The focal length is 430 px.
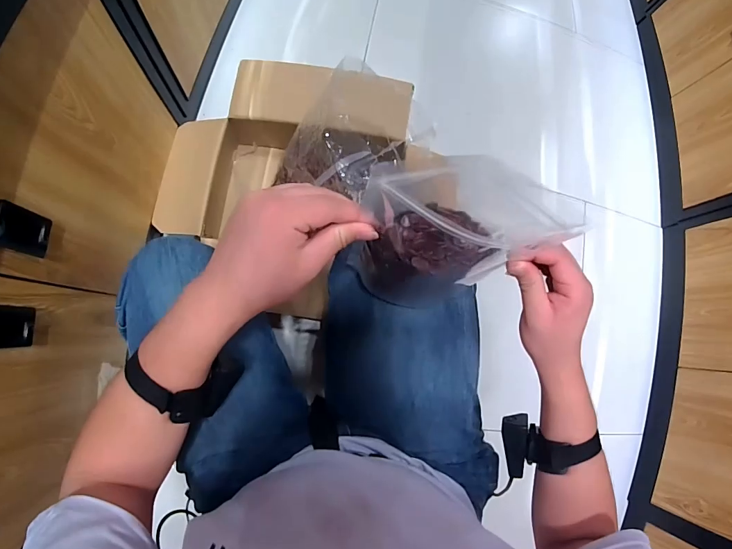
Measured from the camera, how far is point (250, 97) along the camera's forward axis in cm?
76.2

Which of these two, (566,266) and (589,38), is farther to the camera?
(589,38)

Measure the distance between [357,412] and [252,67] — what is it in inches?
26.25

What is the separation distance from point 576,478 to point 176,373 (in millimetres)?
387

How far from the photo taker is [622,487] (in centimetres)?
92.4

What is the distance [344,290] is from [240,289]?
0.751ft

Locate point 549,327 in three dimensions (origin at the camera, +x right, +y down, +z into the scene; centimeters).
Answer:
(16.0, 4.5, 34.6)

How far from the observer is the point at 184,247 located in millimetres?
448

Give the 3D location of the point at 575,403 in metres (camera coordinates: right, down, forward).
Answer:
(0.199, 0.121, 0.359)

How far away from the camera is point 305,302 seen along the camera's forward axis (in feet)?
2.540

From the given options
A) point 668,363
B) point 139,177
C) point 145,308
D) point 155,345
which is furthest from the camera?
point 668,363

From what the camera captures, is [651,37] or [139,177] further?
[651,37]

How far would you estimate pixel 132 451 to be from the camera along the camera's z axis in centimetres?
28.6

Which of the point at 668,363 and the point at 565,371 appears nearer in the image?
the point at 565,371

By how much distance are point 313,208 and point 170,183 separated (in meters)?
0.610

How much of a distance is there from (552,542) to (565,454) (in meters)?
0.103

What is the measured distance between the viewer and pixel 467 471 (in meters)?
0.499

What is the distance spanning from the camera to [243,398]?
46.6 centimetres

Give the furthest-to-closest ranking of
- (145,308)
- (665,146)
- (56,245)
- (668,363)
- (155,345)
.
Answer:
(665,146) > (668,363) > (56,245) > (145,308) > (155,345)

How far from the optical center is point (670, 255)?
96.9 centimetres

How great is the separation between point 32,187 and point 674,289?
1345mm

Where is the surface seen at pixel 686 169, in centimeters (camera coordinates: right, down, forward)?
(86.3, -29.6, 89.5)

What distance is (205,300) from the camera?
0.293 m
